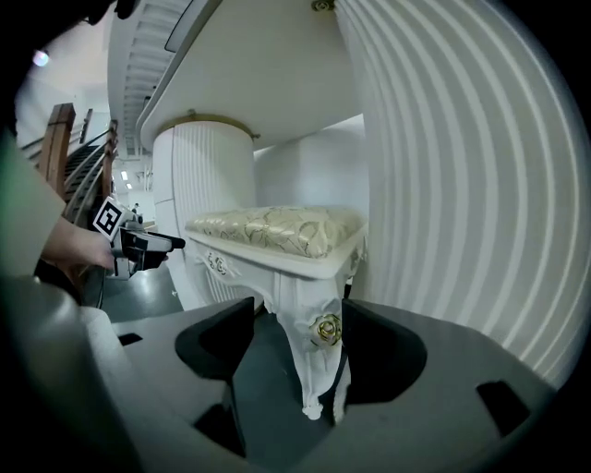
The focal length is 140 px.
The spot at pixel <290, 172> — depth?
Approximately 60.2cm.
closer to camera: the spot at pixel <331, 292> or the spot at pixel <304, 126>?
the spot at pixel <331, 292>
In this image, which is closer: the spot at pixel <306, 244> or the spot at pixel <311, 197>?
The spot at pixel <306, 244> is closer.
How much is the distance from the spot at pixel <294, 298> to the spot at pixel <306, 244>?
Straight line: 4.0cm.
